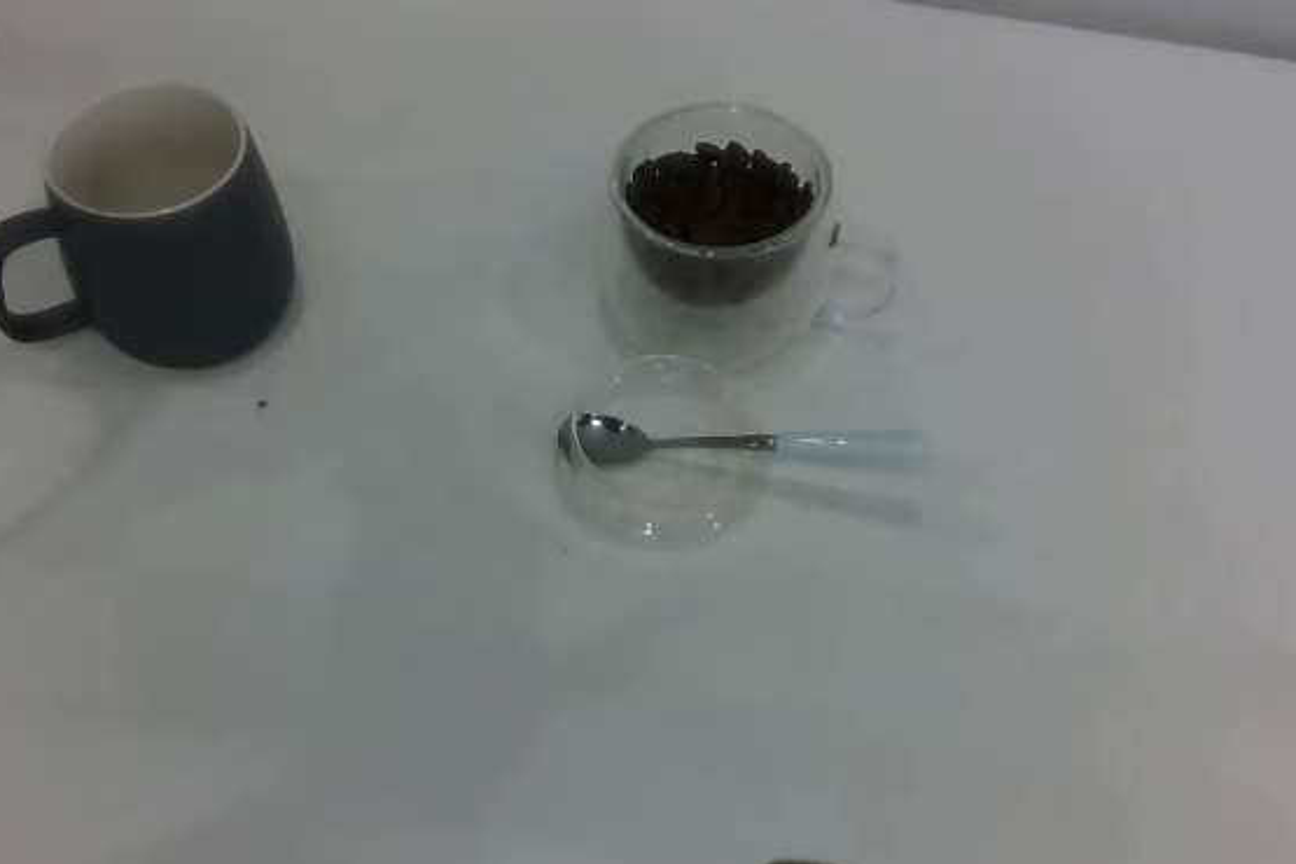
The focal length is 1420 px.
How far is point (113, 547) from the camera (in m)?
0.549
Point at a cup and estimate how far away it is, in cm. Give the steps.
Position in the image: (162, 211)
Endpoints: (123, 350), (168, 87)
Size in the image = √((168 − 123)² + (350 − 87)²) = 267 px
True size ≈ 10.6 cm
Depth = focal length × true size ÷ size in the image = 1420 × 10.6 ÷ 267 = 56.4 cm
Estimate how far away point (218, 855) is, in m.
0.486
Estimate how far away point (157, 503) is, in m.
0.559
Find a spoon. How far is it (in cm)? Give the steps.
Position in the image: (612, 442)
Endpoints: (556, 441), (928, 441)
Size in the image = 928 − 556 = 372 px
True size ≈ 14.8 cm
Depth = focal length × true size ÷ size in the image = 1420 × 14.8 ÷ 372 = 56.5 cm
